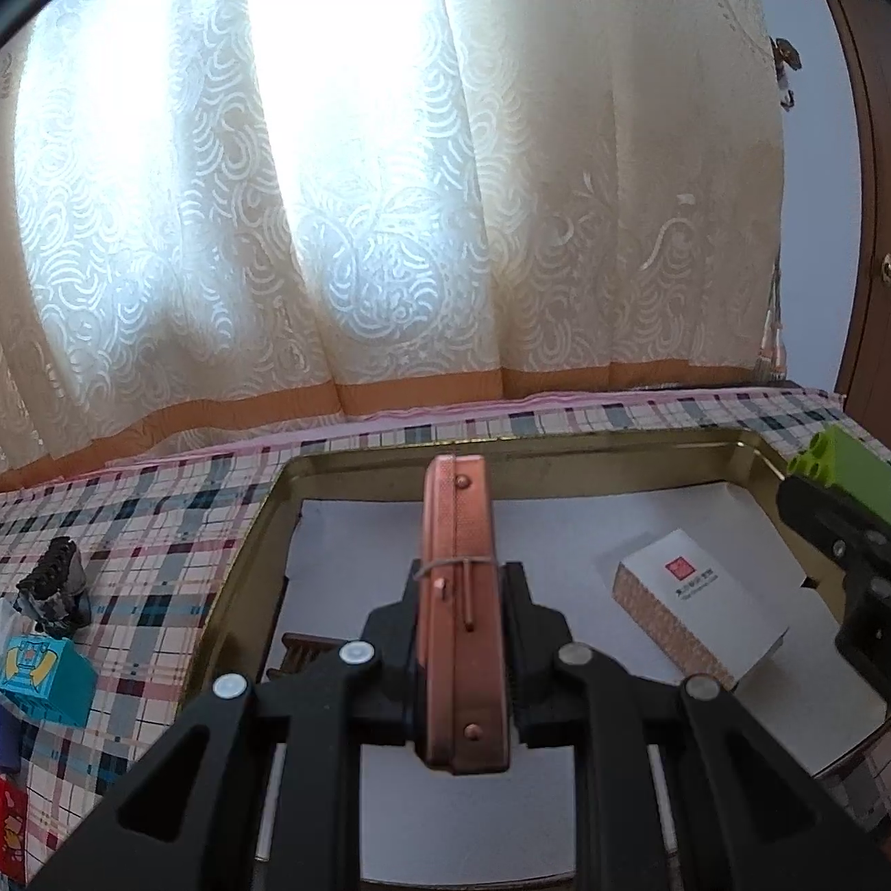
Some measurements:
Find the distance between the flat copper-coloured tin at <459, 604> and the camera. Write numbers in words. eight centimetres
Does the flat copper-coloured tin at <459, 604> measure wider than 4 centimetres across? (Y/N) N
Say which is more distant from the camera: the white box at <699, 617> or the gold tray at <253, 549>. the gold tray
